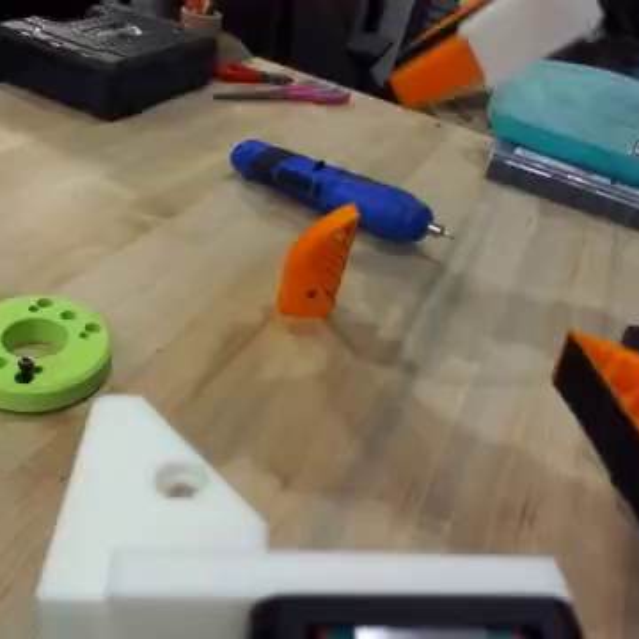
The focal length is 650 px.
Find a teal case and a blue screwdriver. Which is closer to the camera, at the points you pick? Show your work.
Teal case: pixel (575, 112), depth ~ 75.0 cm
Blue screwdriver: pixel (398, 219), depth ~ 57.2 cm
Comparison: 57.2 < 75.0
Answer: blue screwdriver
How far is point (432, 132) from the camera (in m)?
0.872
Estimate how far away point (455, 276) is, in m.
0.577
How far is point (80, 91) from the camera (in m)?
0.699
